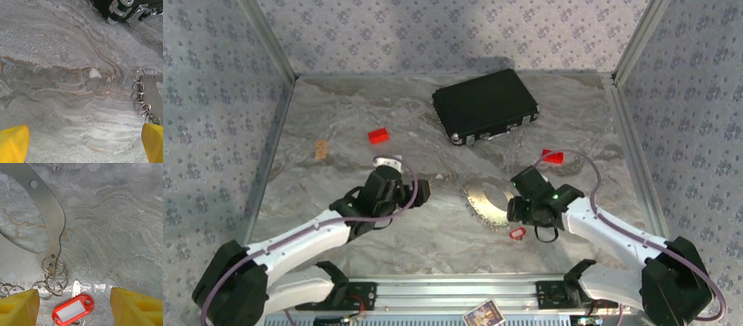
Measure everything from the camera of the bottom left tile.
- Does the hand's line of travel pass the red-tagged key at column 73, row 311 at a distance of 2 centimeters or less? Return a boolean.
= False
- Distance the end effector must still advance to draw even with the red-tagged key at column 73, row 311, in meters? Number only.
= 0.029
